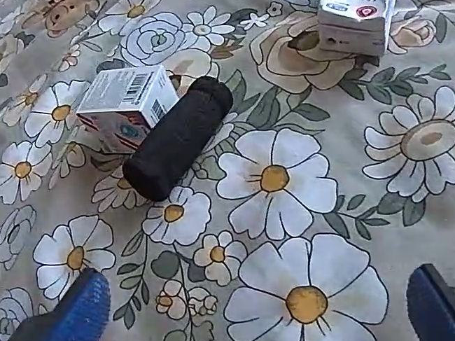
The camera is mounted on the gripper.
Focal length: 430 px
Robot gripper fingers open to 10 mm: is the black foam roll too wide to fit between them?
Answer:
yes
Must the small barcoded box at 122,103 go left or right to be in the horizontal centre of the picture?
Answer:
right
